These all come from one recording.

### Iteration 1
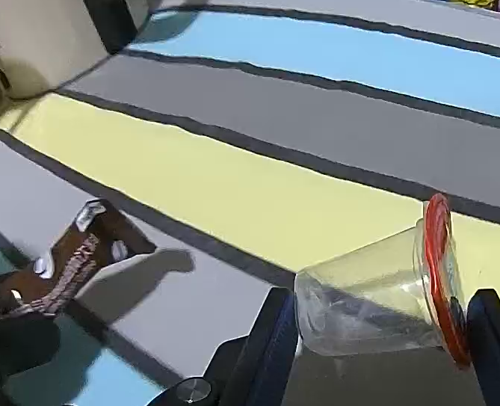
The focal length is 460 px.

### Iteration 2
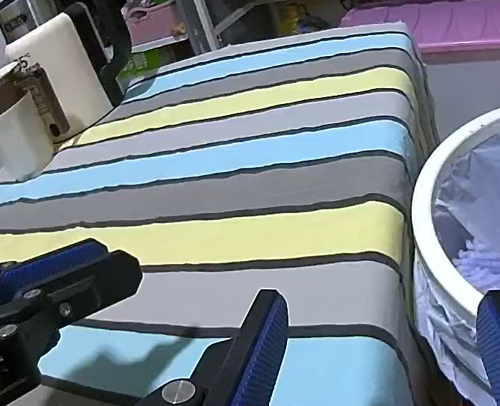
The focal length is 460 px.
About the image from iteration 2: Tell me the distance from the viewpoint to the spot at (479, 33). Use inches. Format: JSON {"result_in": 34.1}
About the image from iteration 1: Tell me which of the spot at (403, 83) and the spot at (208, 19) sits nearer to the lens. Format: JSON {"result": "spot at (403, 83)"}
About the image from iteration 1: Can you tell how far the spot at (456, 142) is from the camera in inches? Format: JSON {"result_in": 6.9}
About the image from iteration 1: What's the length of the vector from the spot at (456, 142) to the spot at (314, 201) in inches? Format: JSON {"result_in": 2.5}
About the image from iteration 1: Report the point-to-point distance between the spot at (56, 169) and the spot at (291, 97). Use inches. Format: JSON {"result_in": 5.3}
